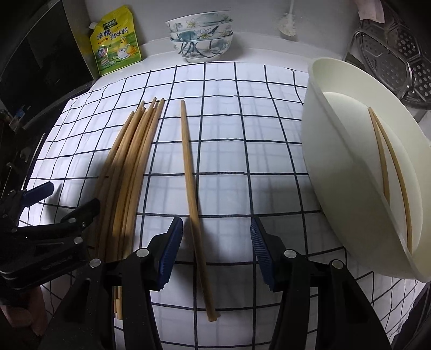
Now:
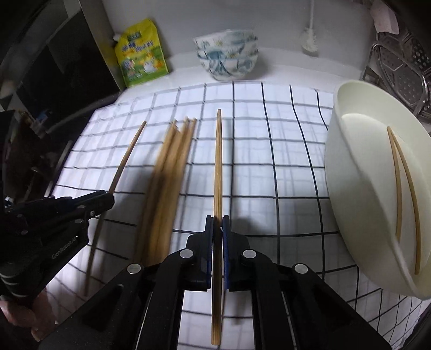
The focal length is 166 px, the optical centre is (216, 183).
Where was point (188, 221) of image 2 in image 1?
[152, 202]
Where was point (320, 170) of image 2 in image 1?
[296, 146]
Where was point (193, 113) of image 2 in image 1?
[162, 94]
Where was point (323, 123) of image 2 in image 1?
[300, 101]
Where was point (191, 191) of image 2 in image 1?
[156, 171]
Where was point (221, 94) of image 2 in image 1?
[192, 74]
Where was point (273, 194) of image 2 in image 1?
[245, 170]
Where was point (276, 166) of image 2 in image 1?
[247, 141]
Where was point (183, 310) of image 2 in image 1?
[152, 302]
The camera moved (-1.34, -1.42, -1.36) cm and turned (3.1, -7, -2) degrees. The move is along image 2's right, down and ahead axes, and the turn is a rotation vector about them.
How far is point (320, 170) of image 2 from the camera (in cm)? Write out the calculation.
Same point in image 1: (296, 146)
Lens distortion: too large to triangulate
Depth by eye ≈ 16.8 cm
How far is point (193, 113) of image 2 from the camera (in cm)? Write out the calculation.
Same point in image 1: (162, 94)
Lens distortion: too large to triangulate
Depth by eye ≈ 23.6 cm
